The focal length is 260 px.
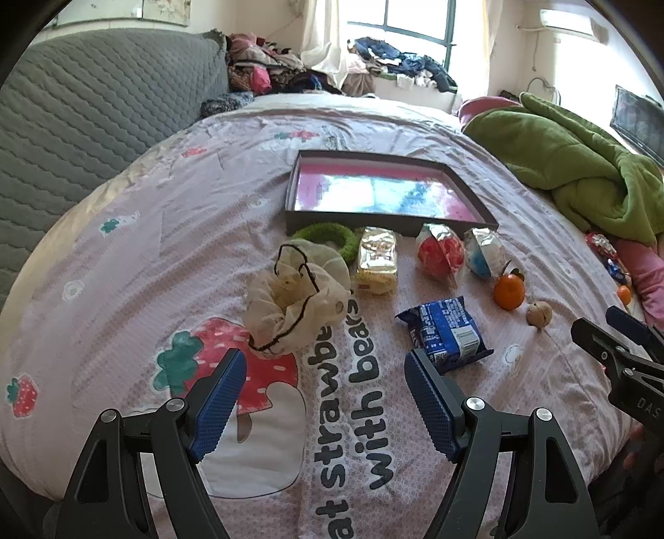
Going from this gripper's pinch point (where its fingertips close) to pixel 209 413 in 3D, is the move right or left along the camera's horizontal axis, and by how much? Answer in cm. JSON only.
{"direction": "left", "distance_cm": 3.9}

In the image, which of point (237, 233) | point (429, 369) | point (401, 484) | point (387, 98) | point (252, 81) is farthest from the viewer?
point (387, 98)

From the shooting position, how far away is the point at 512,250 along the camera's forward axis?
1.006ft

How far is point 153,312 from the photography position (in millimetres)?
195

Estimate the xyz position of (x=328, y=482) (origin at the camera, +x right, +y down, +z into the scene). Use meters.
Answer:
(-0.001, 0.127, 0.123)

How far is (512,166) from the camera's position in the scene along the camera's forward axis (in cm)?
55.9

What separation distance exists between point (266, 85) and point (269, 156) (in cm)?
128.9

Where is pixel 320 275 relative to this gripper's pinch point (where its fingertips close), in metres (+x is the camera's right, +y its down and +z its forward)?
(-0.007, -0.038, 0.043)

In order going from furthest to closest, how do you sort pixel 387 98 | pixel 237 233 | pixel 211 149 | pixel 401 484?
pixel 387 98 > pixel 211 149 > pixel 237 233 > pixel 401 484

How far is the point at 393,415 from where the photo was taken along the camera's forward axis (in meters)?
0.16

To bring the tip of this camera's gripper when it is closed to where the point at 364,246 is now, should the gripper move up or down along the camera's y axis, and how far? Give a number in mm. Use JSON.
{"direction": "up", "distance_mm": 68}

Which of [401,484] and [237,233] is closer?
[401,484]

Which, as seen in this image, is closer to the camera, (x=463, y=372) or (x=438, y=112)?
(x=463, y=372)

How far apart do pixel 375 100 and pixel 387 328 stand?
155.6 centimetres

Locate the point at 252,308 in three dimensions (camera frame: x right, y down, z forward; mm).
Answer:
(-57, 20, 178)

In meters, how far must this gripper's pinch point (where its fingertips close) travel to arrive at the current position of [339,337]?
0.07

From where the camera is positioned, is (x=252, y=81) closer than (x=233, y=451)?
No

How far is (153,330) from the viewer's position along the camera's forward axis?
18.2 cm

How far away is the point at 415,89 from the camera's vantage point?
2.21 metres

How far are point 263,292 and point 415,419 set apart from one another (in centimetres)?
14.4

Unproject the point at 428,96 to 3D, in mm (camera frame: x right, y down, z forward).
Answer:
(1170, -2191, 2277)

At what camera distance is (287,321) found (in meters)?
0.16

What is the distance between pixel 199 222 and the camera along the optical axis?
29.3cm

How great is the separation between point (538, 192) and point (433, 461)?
2.446ft

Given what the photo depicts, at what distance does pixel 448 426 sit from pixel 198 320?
201mm

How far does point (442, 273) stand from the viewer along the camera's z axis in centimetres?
22.6

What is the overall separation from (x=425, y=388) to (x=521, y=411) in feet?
0.53
